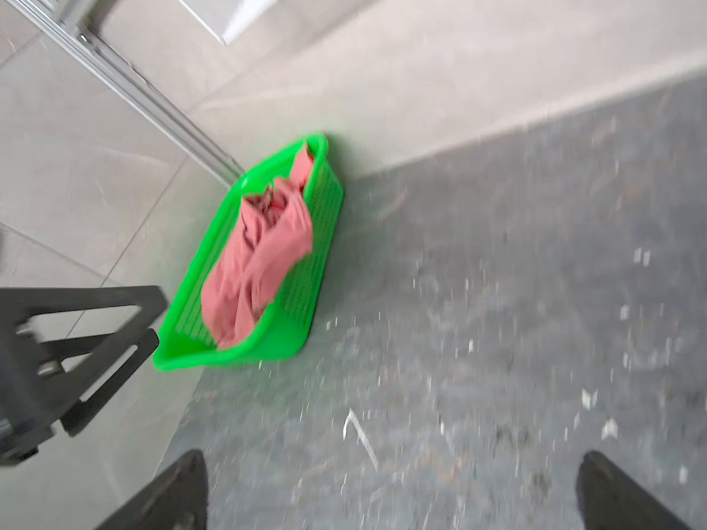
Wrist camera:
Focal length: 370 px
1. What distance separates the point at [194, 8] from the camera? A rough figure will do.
16 inches
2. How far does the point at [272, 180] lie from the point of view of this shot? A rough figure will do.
28 inches
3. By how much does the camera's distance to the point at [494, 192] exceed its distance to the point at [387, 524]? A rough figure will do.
4 inches
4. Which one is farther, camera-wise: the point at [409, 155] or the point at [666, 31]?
the point at [409, 155]
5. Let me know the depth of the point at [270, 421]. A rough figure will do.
19 inches
